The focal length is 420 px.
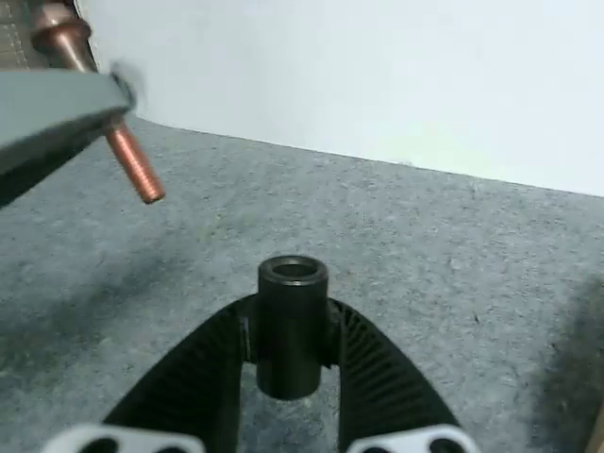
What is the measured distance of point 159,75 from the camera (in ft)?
2.01

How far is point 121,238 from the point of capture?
15.56 inches

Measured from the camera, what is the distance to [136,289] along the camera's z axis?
1.090 feet

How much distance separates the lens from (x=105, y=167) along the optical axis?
1.764 ft

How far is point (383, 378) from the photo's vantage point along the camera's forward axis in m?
0.09

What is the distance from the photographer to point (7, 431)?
0.24 metres

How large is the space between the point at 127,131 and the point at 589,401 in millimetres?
262

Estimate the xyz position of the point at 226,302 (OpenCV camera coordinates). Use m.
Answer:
(-0.064, 0.056, 0.313)

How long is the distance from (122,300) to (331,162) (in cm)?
28.0

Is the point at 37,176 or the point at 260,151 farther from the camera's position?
the point at 260,151

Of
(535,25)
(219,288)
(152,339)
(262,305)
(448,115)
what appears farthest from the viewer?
(448,115)

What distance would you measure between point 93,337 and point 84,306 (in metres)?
0.04

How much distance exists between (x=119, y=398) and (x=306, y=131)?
0.37m

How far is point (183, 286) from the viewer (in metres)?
0.33

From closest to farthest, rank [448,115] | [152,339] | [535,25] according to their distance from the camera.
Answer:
[152,339] < [535,25] < [448,115]

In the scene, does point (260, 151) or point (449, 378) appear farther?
point (260, 151)

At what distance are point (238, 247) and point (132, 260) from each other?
0.09m

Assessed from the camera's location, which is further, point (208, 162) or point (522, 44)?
point (208, 162)

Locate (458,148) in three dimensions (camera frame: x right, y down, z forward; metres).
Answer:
(0.153, -0.082, 0.450)

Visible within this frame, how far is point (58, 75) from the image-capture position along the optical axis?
122 millimetres

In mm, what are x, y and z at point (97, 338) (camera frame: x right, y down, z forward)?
(-147, 76, 292)

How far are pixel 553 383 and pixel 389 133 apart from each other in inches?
12.30

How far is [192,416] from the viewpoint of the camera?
0.08 metres
